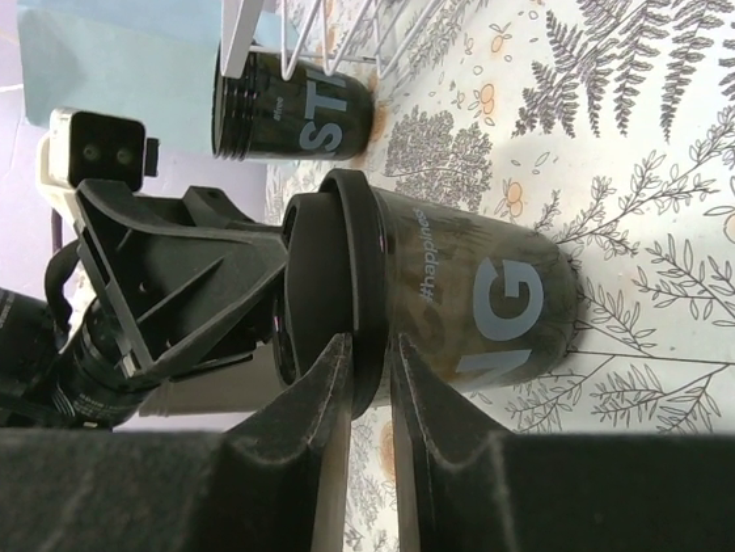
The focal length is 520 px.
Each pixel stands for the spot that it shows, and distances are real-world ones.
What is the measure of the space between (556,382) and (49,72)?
0.507 m

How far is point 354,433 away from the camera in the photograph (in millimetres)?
406

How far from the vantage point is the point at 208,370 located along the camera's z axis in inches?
9.92

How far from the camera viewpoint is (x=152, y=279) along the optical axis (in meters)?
0.235

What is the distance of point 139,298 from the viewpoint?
23.1 cm

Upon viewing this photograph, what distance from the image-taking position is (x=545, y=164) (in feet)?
0.721

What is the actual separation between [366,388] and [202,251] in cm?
10.2

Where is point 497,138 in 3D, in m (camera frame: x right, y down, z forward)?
(0.064, -0.068, 0.252)

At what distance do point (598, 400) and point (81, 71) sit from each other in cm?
51.3

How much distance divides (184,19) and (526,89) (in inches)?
17.10

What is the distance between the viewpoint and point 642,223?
17.4cm

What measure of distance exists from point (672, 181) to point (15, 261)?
76.5 centimetres

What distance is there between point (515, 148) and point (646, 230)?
0.084m

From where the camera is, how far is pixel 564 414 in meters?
0.203

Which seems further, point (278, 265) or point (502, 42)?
point (502, 42)

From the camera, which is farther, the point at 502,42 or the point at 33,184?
the point at 33,184

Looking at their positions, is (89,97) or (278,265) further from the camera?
(89,97)

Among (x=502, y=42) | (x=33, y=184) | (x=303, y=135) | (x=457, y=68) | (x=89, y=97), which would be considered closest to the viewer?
(x=502, y=42)

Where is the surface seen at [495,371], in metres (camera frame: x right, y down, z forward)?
(0.048, 0.036, 0.191)

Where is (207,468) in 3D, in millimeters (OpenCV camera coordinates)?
(-12, 14, 38)

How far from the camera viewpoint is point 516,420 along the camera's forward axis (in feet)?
0.750

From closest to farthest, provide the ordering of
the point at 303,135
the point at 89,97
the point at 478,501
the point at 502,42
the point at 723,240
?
the point at 478,501
the point at 723,240
the point at 502,42
the point at 303,135
the point at 89,97

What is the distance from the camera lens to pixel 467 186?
27.6 centimetres
